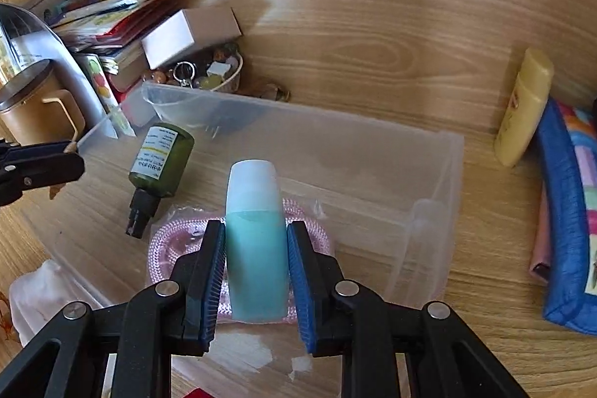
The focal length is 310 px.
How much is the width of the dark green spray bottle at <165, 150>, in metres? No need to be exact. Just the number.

0.04

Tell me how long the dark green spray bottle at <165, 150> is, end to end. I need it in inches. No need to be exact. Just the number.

4

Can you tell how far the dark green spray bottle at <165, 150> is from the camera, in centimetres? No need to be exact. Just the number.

23

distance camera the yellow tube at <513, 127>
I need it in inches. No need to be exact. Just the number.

7

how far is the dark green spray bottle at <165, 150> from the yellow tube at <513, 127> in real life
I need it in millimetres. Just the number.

286

